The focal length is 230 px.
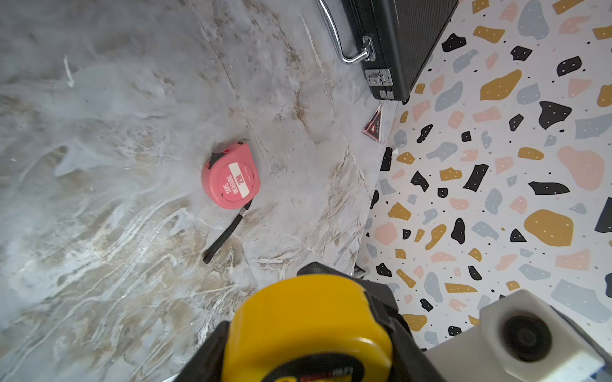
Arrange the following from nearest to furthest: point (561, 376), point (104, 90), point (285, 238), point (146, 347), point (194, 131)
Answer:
point (561, 376) < point (104, 90) < point (194, 131) < point (146, 347) < point (285, 238)

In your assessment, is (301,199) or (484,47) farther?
(484,47)

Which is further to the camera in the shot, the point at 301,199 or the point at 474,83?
the point at 474,83

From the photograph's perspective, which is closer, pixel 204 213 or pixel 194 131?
pixel 194 131

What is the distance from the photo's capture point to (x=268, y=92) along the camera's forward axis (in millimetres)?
266

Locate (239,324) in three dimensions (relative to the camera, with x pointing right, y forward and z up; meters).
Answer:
(-0.021, 0.071, -0.040)

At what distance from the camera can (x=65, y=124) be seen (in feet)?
0.538

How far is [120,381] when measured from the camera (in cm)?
23.6

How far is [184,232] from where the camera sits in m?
0.242

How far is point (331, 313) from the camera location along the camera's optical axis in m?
0.069

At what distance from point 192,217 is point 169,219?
0.021 metres

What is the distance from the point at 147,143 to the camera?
7.87 inches

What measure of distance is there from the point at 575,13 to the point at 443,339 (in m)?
0.596

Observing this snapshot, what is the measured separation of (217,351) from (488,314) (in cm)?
14.0

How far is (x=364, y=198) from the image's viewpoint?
495mm

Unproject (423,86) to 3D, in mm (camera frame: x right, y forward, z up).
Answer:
(258, 508, 213)

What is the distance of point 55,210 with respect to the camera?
0.171 meters

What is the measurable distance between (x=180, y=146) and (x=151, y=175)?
35mm

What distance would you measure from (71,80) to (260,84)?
0.150m

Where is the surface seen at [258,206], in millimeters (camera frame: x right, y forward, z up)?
(-62, 301, -20)

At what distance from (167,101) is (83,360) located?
237 mm

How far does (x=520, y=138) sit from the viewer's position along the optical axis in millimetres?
406

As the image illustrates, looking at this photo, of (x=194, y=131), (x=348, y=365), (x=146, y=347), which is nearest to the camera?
(x=348, y=365)
